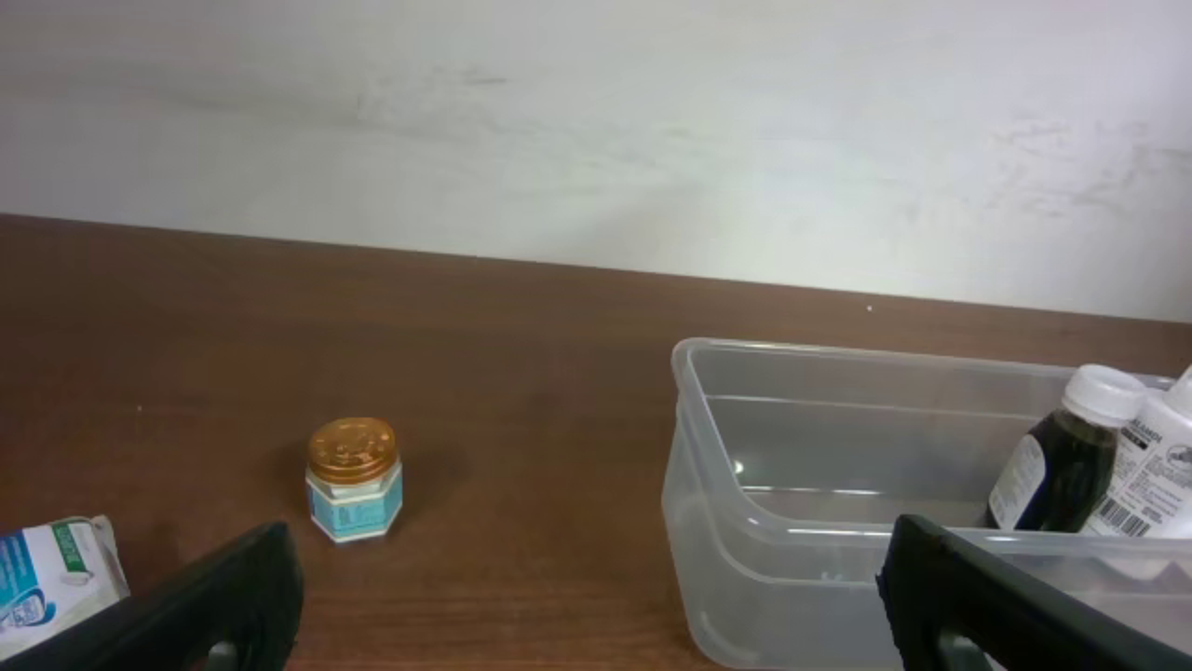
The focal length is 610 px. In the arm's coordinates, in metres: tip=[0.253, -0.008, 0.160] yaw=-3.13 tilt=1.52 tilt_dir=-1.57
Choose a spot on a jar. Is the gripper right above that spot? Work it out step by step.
Jar: pixel (354, 465)
Where the gripper would land: below the image
Gap right in the image ≈ -0.093 m
Gap up in the image ≈ 0.145 m
Image right, in the arm's axes = (cos(yaw), sin(yaw)) = (cos(-3.13), sin(-3.13)) = (-1.000, -0.012)
Image up, in the arm's axes = (-sin(yaw), cos(yaw)) = (0.012, -1.000)
Move = gap right · image right + gap up · image up = -0.093 · (-1.000, -0.012) + 0.145 · (0.012, -1.000) = (0.095, -0.144) m
Goal = tip + move = (0.253, -0.008) + (0.095, -0.144) = (0.348, -0.152) m
Length of the move = √(0.095² + (-0.144)²) = 0.173 m
Lined up (within 0.02 m)? 0.173 ≥ 0.02, so no
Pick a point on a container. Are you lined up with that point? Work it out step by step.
Container: pixel (833, 438)
Where the gripper would land: below the image
Gap right in the image ≈ 0.156 m
Gap up in the image ≈ 0.210 m
Image right, in the arm's axes = (cos(yaw), sin(yaw)) = (cos(-3.13), sin(-3.13)) = (-1.000, -0.012)
Image up, in the arm's axes = (-sin(yaw), cos(yaw)) = (0.012, -1.000)
Move = gap right · image right + gap up · image up = 0.156 · (-1.000, -0.012) + 0.210 · (0.012, -1.000) = (-0.153, -0.212) m
Goal = tip + move = (0.253, -0.008) + (-0.153, -0.212) = (0.100, -0.220) m
Length of the move = √((-0.153)² + (-0.212)²) = 0.261 m
Lined up (within 0.02 m)? 0.261 ≥ 0.02, so no
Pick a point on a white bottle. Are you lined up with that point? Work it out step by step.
White bottle: pixel (1144, 509)
Where the gripper would land: below the image
Gap right in the image ≈ 0.318 m
Gap up in the image ≈ 0.171 m
Image right, in the arm's axes = (cos(yaw), sin(yaw)) = (cos(-3.13), sin(-3.13)) = (-1.000, -0.012)
Image up, in the arm's axes = (-sin(yaw), cos(yaw)) = (0.012, -1.000)
Move = gap right · image right + gap up · image up = 0.318 · (-1.000, -0.012) + 0.171 · (0.012, -1.000) = (-0.316, -0.175) m
Goal = tip + move = (0.253, -0.008) + (-0.316, -0.175) = (-0.063, -0.183) m
Length of the move = √((-0.316)² + (-0.175)²) = 0.361 m
Lined up (within 0.02 m)? 0.361 ≥ 0.02, so no
